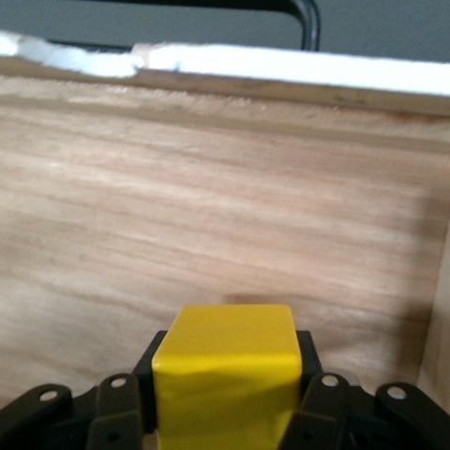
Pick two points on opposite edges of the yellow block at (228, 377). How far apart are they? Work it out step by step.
Physical size: about 4.4 cm
Endpoints: (154, 377), (299, 377)
Size in pixels = 299 - 154 = 145 px
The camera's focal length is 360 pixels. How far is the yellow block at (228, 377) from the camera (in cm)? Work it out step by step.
Distance = focal length * physical size / size in pixels = 360 * 4.4 / 145 = 10.9 cm
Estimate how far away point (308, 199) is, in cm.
19.5
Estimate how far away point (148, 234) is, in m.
0.209
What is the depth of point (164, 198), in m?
0.203
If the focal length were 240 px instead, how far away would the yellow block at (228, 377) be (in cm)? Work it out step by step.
Distance = focal length * physical size / size in pixels = 240 * 4.4 / 145 = 7.3 cm
